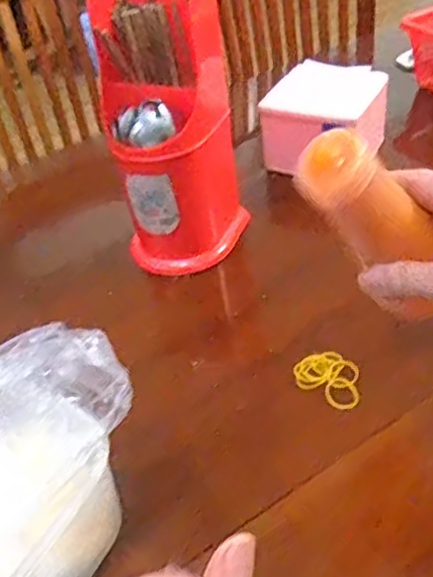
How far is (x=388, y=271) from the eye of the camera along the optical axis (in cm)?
38.7

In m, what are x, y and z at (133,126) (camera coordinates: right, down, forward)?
(-0.078, -0.153, 0.598)

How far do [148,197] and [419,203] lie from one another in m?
0.30

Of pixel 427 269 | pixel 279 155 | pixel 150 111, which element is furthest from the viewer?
pixel 279 155

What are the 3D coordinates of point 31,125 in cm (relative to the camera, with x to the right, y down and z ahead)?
(-30.6, -27.0, 105.7)

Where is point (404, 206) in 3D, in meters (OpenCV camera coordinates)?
(0.113, -0.049, 0.370)

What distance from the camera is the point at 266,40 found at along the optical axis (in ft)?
3.48

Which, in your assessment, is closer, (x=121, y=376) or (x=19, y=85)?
(x=121, y=376)

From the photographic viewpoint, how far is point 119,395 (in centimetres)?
38.8

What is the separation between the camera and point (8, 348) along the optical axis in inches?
15.56

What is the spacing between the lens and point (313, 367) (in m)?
0.55

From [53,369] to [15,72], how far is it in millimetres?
757

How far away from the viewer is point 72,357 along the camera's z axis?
15.16 inches

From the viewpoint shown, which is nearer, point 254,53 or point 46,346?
point 46,346

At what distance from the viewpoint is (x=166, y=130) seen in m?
0.59

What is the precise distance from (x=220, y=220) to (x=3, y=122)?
520mm

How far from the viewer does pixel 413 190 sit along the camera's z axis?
1.280ft

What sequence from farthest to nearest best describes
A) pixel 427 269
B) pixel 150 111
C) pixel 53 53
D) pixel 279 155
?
pixel 53 53 → pixel 279 155 → pixel 150 111 → pixel 427 269

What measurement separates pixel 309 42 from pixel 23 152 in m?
0.54

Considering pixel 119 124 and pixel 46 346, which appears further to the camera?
pixel 119 124

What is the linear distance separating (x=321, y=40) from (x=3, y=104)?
0.56 metres

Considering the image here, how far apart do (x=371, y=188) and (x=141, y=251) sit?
372 mm

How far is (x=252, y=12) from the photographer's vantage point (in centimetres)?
102.5
